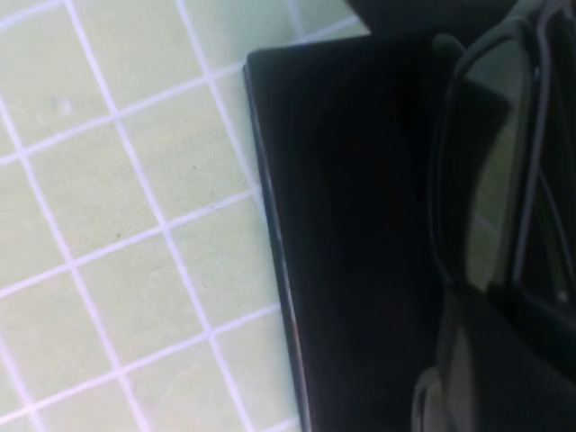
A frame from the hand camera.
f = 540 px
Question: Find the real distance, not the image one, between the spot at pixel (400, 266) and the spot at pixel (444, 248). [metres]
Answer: roughly 0.017 metres

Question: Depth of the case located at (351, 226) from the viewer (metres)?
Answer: roughly 0.205 metres

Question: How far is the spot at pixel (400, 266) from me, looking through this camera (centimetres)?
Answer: roughly 20.6 centimetres

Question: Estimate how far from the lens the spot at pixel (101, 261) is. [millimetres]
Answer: roughly 224 millimetres

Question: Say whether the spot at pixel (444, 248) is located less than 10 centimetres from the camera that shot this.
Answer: nope

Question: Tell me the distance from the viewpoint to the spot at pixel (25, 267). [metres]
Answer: roughly 0.224 metres

